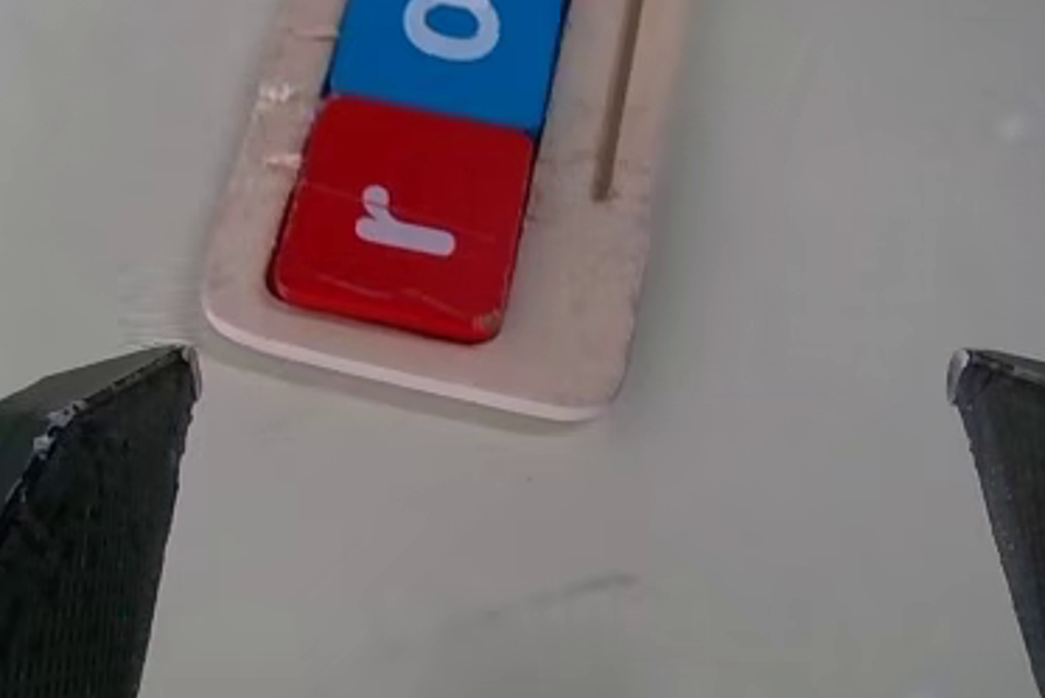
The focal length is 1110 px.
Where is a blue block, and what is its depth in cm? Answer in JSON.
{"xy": [455, 21], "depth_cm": 15.6}
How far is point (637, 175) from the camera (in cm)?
15.5
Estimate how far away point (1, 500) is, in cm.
6.7
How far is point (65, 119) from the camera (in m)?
0.157
